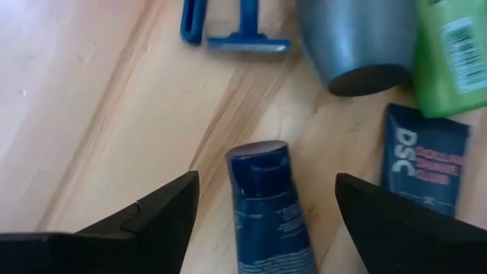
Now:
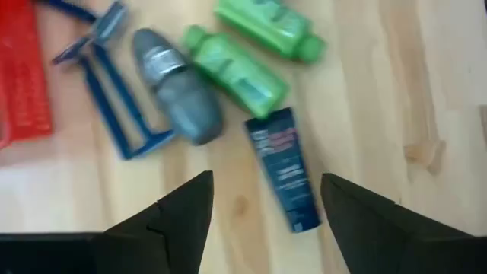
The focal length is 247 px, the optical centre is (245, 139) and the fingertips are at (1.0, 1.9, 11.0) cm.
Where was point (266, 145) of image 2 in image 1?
[409, 159]
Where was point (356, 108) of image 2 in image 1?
out of view
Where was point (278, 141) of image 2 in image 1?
[430, 165]
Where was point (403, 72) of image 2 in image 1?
out of view
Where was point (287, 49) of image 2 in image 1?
out of view
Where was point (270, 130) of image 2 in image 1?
[423, 139]
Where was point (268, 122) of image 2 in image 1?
[425, 126]
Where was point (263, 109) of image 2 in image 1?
[452, 104]
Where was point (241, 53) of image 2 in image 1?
out of view
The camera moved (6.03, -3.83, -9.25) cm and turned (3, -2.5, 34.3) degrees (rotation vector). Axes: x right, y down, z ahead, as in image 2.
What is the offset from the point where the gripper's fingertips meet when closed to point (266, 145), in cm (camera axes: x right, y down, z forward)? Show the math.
Match in image 1: (409, 159)
Lens distortion: small
With the camera's turn undone = (409, 159) rotated by (-3, 2.5, -34.3) degrees = (409, 70)
Shift in x = 409 − 266 = 143 px
Pixels from centre = 409 − 245 = 164 px
Depth = (focal length × move right − pixels from centre × move ahead) / shift = (247 × 6.03 − 164 × (-9.25)) / 143 = (1489.41 − (-1517)) / 143 = 3006.41 / 143 = 21.0 cm
Right of the camera = (x − centre x) × depth / focal length = (266 − 245) × 21.0 / 247 = 1.8 cm
Down from the camera = (y − centre y) × depth / focal length = (145 − 139) × 21.0 / 247 = 0.5 cm
Offset = (right, down, depth) − fingertips = (1.8, 0.5, 21.0) − (1.0, 1.9, 11.0) = (0.8, -1.4, 10.0) cm
Would the fingertips close on that exact spot? no
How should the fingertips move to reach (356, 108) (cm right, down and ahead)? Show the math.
Match in image 1: out of view, so can't triangulate
Depth by eye ≈ 22.1 cm
Right of the camera = (x − centre x) × depth / focal length = (356 − 245) × 22.1 / 247 = 9.9 cm
Down from the camera = (y − centre y) × depth / focal length = (108 − 139) × 22.1 / 247 = -2.8 cm
Offset = (right, down, depth) − fingertips = (9.9, -2.8, 22.1) − (1.0, 1.9, 11.0) = (8.9, -4.7, 11.1) cm
Would the fingertips close on that exact spot? no
